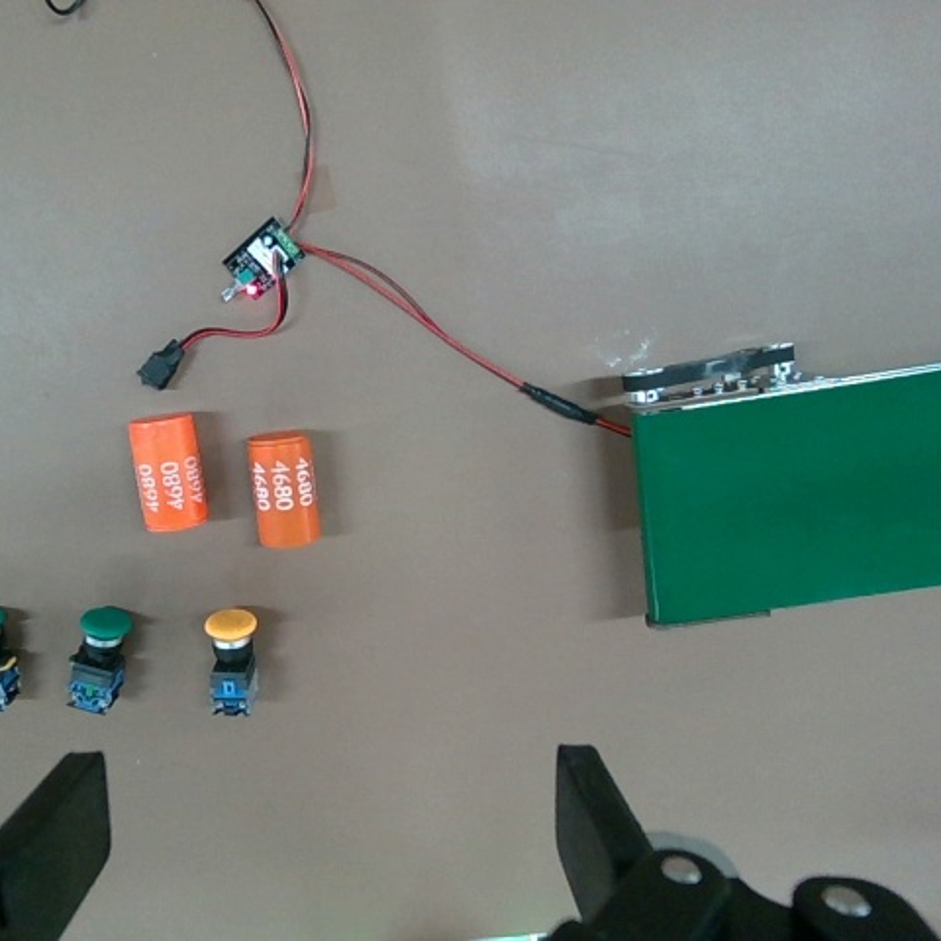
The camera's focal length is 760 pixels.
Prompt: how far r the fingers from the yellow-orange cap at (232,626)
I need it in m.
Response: 0.431 m

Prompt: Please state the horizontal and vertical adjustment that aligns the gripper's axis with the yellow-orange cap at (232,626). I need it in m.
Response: left by 0.107 m / down by 0.086 m

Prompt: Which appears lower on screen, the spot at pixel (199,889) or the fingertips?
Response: the spot at pixel (199,889)

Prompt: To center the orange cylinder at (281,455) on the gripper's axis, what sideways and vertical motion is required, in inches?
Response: left by 2.5 in / up by 1.8 in

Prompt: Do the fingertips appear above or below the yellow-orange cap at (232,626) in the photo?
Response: below

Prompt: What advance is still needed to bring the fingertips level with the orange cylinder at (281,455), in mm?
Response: 380 mm

